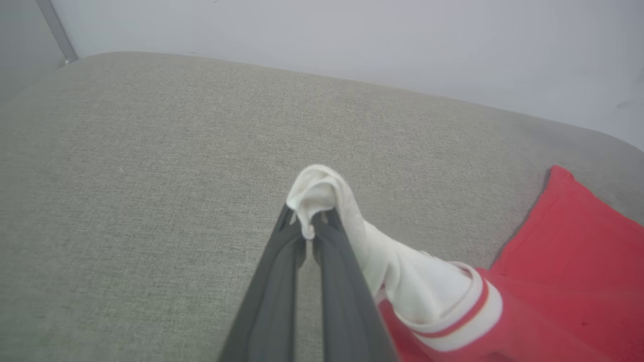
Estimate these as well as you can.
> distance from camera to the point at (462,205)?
24.3 centimeters.
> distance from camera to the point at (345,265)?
6.7 centimeters.
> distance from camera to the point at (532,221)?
24.0 centimeters.
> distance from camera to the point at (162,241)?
17.4 centimeters.
